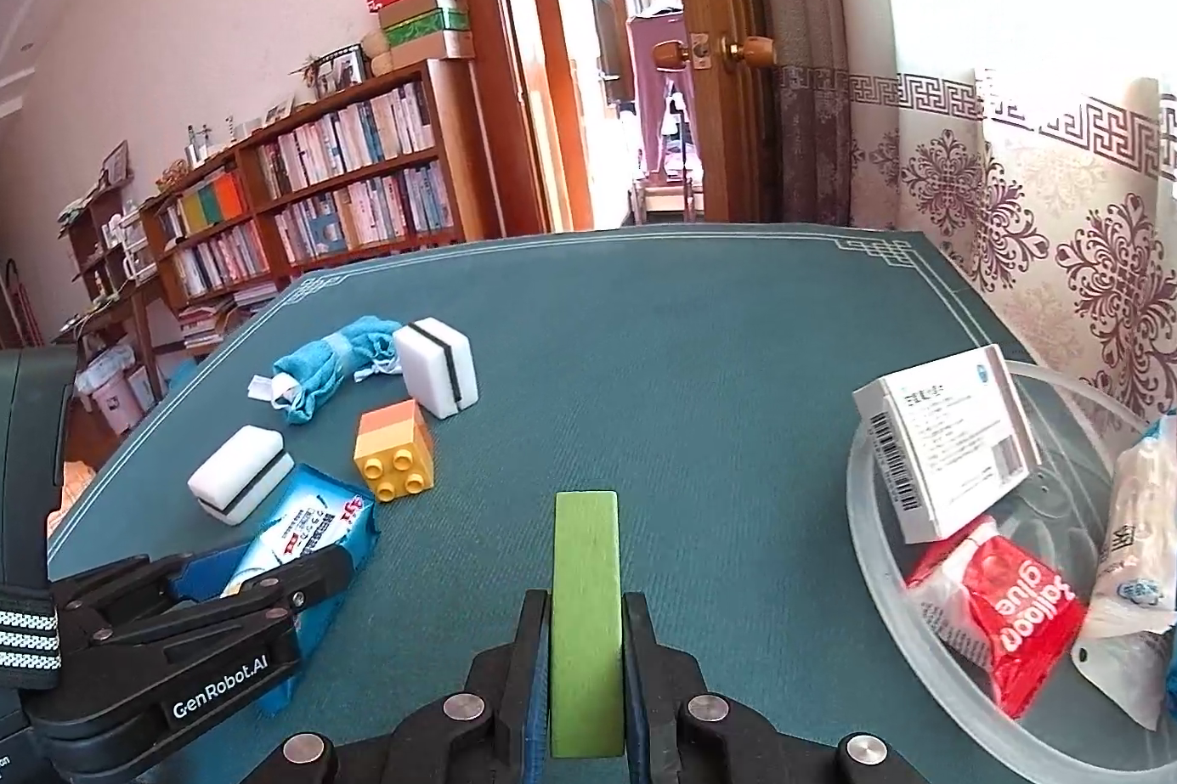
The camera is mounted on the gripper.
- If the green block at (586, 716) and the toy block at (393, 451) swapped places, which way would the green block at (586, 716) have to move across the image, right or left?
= left
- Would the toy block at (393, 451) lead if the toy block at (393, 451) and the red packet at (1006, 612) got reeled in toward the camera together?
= no
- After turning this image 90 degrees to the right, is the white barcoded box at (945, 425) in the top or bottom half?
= bottom
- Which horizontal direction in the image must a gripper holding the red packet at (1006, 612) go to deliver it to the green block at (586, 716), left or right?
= left
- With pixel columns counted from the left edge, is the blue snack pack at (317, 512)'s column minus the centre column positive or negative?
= negative
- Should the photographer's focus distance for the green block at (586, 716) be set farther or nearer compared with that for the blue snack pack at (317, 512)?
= nearer
